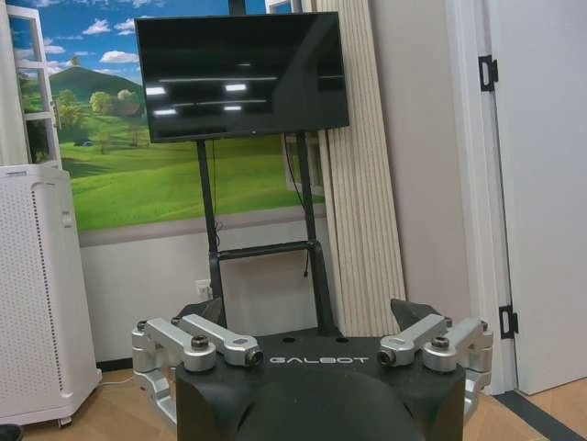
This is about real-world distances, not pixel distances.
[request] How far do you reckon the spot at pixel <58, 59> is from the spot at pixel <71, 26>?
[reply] 0.18 m.
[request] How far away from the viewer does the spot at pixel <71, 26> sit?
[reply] 1.82 m.
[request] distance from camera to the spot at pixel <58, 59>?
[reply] 1.82 m.
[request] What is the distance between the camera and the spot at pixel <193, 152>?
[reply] 1.92 m.
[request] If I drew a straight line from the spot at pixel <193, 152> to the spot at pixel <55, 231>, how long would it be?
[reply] 0.77 m.
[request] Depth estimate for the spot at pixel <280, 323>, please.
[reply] 2.04 m.
